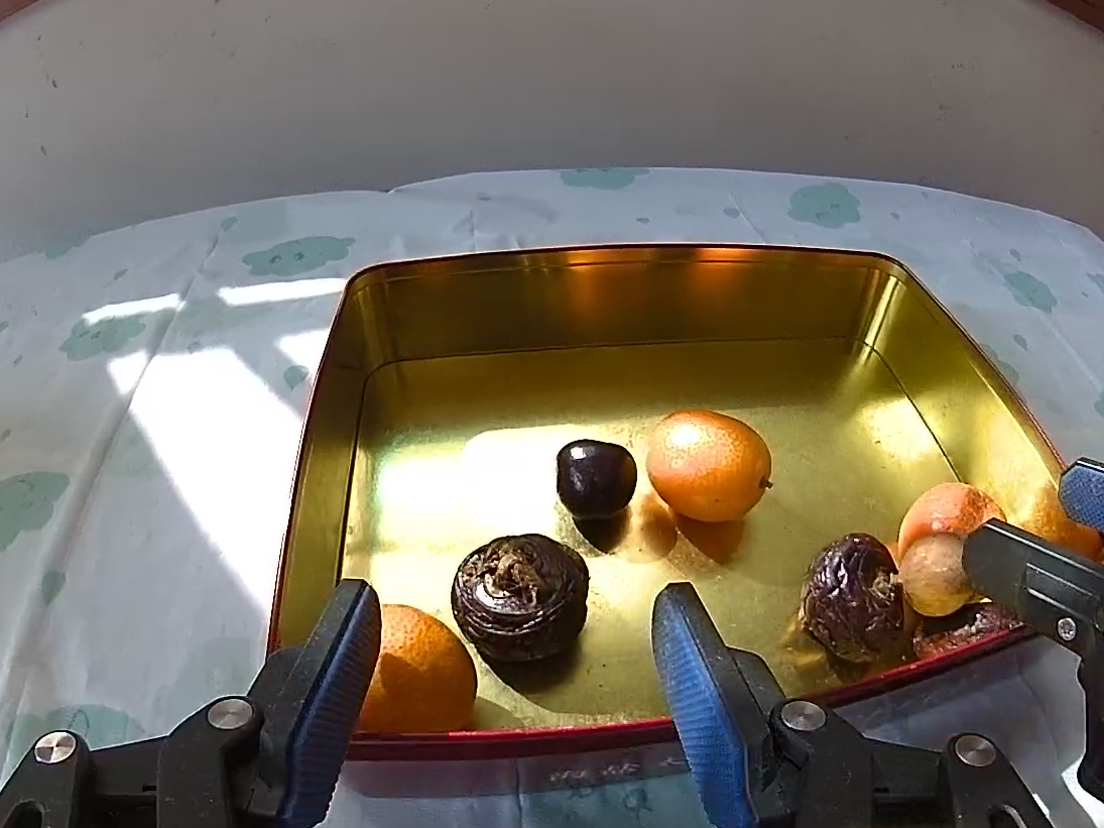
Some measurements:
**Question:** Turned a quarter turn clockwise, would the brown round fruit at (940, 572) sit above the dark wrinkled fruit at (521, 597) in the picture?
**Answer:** no

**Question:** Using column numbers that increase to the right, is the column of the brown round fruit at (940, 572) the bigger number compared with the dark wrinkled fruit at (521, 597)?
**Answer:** yes

